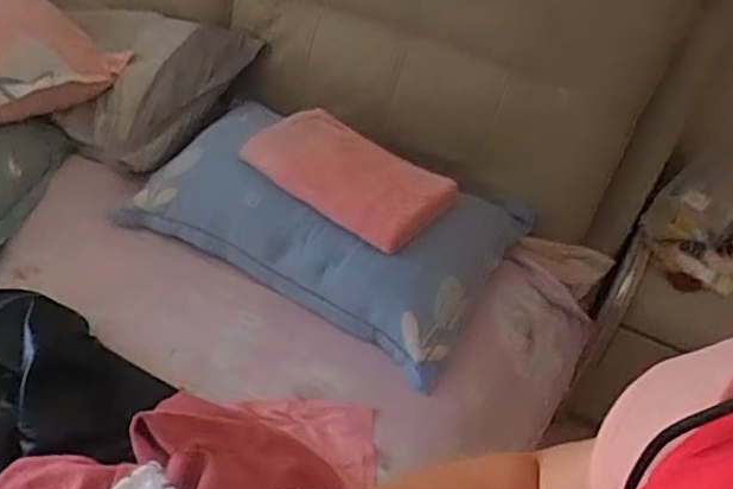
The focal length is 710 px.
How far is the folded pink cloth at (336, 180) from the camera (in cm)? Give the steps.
Opposite edges: (260, 130), (430, 222)
True size ≈ 37.6 cm
Size in pixels = √((430 − 260)² + (222 − 130)²) = 193 px
Depth = focal length × true size / size in pixels = 710 × 37.6 / 193 = 138.3 cm
